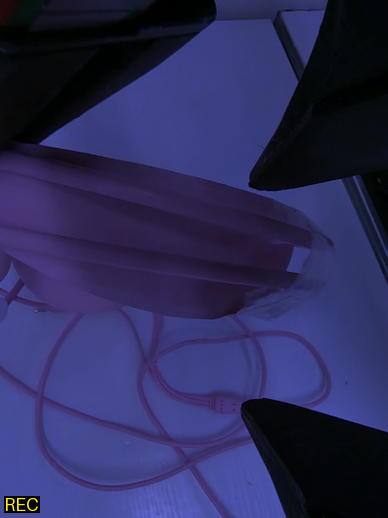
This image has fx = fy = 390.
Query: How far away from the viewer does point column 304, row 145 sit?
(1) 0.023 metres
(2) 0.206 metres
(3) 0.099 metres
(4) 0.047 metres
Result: (3) 0.099 metres
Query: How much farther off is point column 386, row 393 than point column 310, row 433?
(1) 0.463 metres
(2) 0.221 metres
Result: (2) 0.221 metres
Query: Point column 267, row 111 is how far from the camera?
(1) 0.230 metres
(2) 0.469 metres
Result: (2) 0.469 metres
